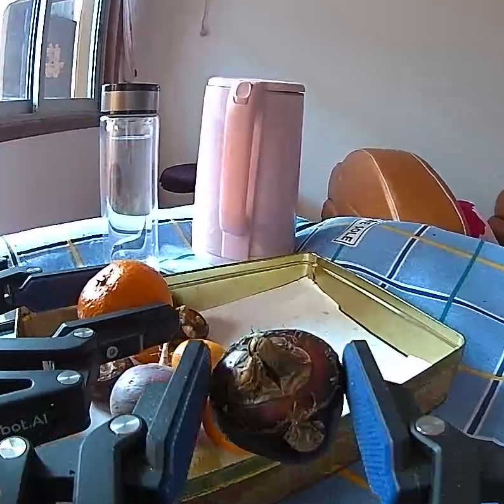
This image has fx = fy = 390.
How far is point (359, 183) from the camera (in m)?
1.581
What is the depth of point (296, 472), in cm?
17.5
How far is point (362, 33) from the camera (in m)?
2.171
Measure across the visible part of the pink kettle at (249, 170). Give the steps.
True span: about 12.5 cm
Edges: (197, 166), (298, 174)
Span in pixels = sqrt((298 - 197)^2 + (174 - 166)^2) = 101 px
